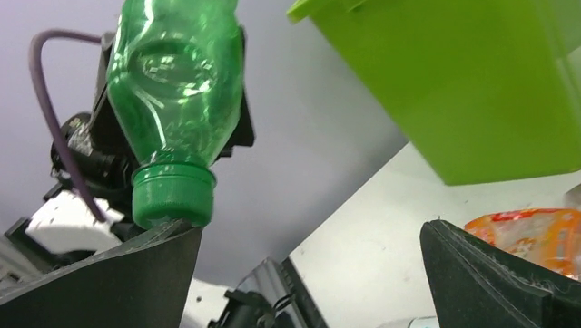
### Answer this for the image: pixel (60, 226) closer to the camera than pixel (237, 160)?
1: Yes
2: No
1

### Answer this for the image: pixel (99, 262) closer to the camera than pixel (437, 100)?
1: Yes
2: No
1

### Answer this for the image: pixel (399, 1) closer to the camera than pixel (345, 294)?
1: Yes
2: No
1

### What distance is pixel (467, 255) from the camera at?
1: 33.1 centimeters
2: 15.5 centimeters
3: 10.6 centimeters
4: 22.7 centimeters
3

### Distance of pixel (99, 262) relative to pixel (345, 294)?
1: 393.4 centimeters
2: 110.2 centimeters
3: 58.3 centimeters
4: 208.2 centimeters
3

